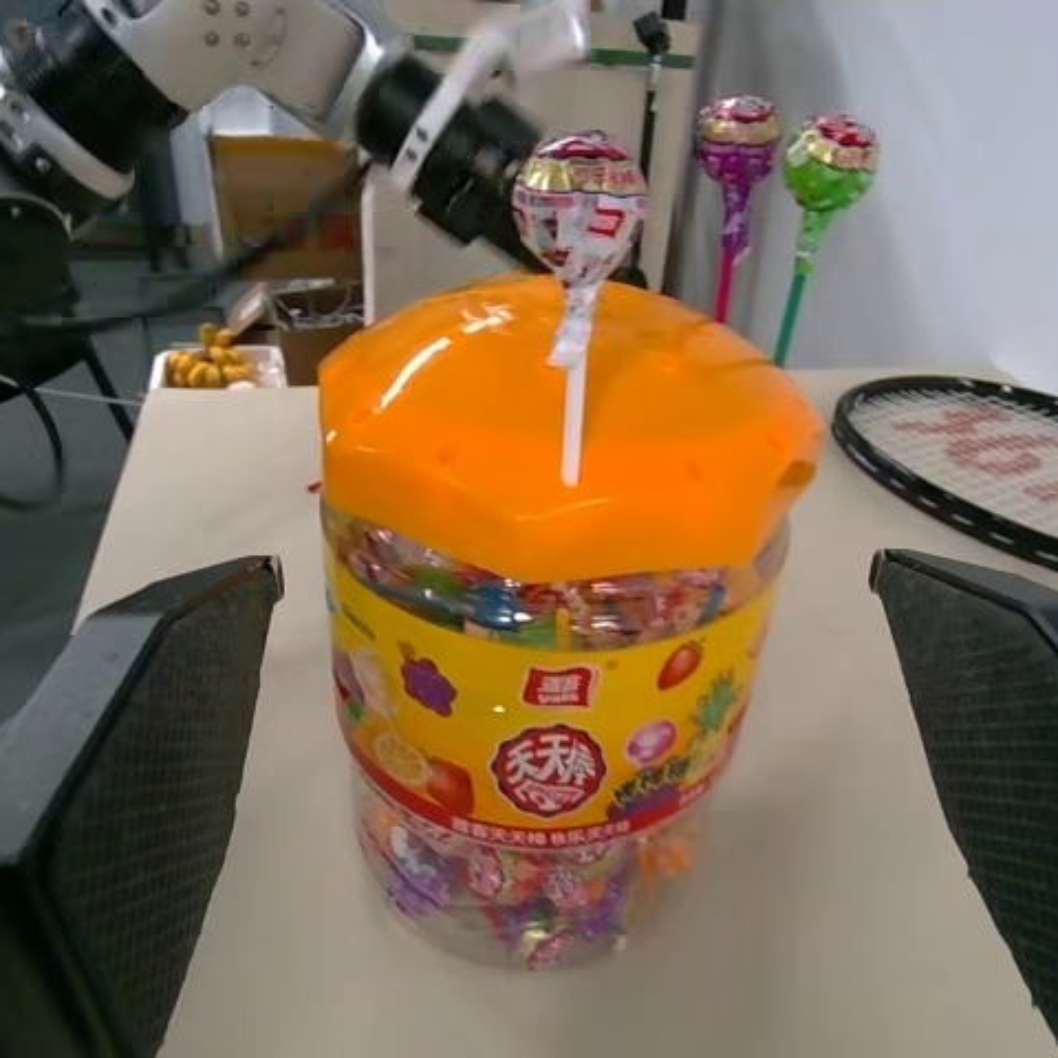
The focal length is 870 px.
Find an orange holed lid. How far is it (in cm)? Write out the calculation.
Position in the image: (439, 397)
Edge pixels: (322, 428), (821, 428)
Apparent size = 821 - 322 = 499 px
Real size: about 13.6 cm
Distance from the camera = focal length * real size / apparent size = 870 * 13.6 / 499 = 23.7 cm
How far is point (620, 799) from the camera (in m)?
0.255
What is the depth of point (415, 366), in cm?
22.7
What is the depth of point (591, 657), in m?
0.222
